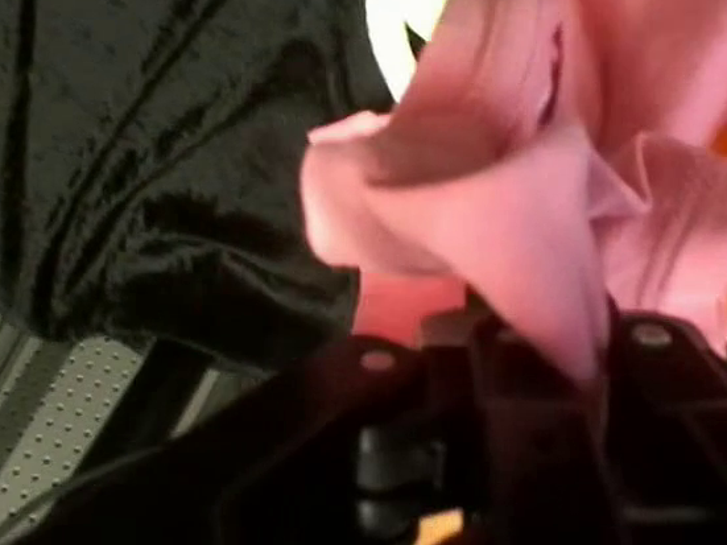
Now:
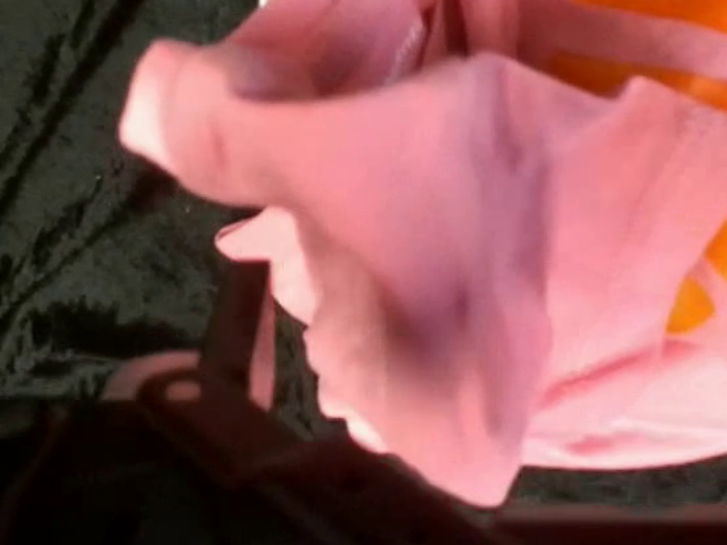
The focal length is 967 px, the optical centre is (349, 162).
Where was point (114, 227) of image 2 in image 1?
[224, 130]
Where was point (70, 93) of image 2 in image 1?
[206, 15]
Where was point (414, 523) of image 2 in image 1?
on the gripper
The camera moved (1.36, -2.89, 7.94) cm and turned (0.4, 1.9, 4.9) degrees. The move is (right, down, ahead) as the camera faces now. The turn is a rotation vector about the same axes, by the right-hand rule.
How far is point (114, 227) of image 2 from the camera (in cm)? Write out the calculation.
Same point in image 1: (224, 130)
Lens distortion: small
Without the rotation = (224, 130) rotated by (-0.4, -1.9, -4.9) degrees = (189, 149)
Disparity in y = 149 - 227 = -78 px
Pixels from centre = 149 - 162 = -13 px
Depth = (focal length × move down - pixels from centre × move ahead) / disparity = (967 × (-2.89) - (-13) × 7.94) / (-78) = (-2794.63 - (-103.22)) / (-78) = -2691.41 / (-78) = 34.5 cm
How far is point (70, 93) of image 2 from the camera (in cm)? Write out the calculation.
Same point in image 1: (206, 15)
Lens distortion: small
Without the rotation = (206, 15) rotated by (-0.4, -1.9, -4.9) degrees = (161, 35)
Disparity in x = 161 - 70 = 91 px
Pixels from centre = 161 - 349 = -188 px
Depth = (focal length × move right - pixels from centre × move ahead) / disparity = (967 × 1.36 - (-188) × 7.94) / 91 = (1315.12 - (-1492.72)) / 91 = 2807.84 / 91 = 30.9 cm
